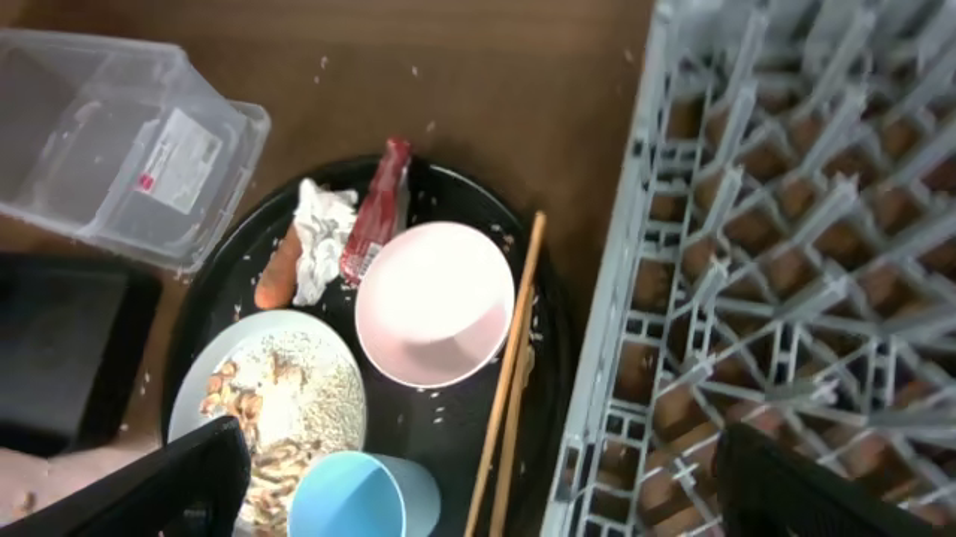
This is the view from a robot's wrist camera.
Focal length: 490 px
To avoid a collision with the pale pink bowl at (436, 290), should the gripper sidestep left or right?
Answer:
right
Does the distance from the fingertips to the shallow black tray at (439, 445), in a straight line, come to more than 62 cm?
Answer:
nope
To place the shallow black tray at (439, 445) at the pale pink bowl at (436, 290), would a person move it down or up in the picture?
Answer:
up
